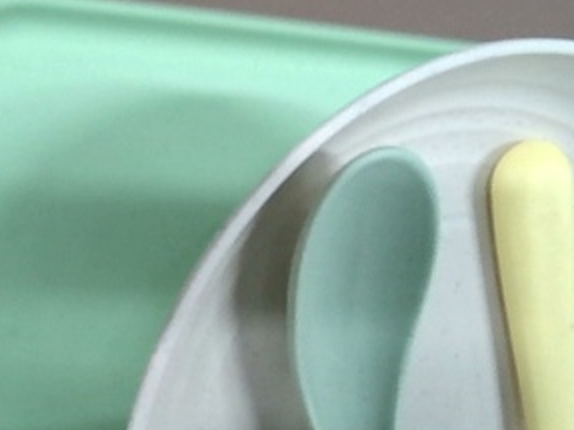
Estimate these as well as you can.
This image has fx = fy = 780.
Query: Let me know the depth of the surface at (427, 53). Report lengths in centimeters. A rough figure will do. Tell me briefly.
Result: It's about 27cm away.
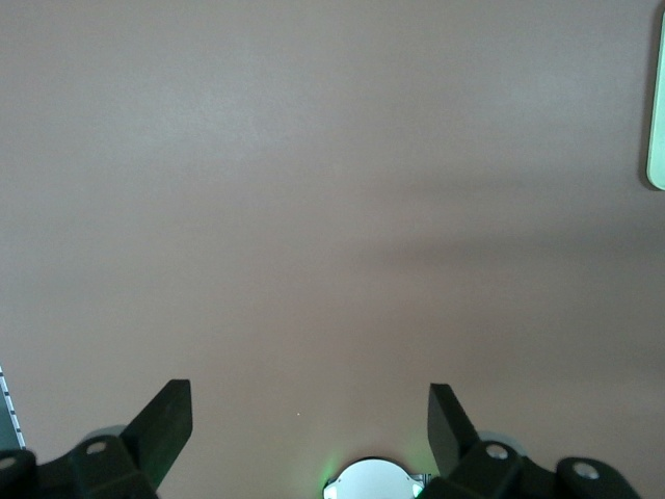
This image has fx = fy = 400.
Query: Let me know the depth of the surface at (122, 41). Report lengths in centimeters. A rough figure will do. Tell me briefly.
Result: It's about 57cm away.
